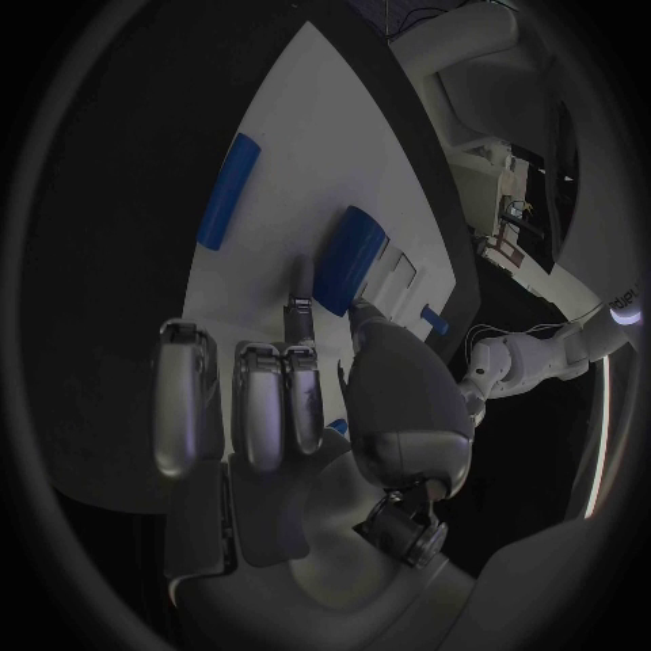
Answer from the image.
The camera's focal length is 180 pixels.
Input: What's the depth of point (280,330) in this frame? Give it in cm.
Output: 14.7
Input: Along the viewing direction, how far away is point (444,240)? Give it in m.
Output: 0.213
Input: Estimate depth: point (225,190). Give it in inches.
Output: 2.9
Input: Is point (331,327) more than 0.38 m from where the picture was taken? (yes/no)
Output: No
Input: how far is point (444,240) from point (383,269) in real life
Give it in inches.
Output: 5.6
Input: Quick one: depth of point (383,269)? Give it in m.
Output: 0.157
